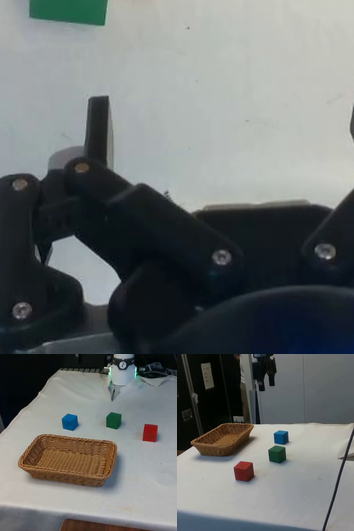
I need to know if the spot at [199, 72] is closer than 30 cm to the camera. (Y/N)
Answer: N
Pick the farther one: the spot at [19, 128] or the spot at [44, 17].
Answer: the spot at [19, 128]
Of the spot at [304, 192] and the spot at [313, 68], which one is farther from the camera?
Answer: the spot at [304, 192]
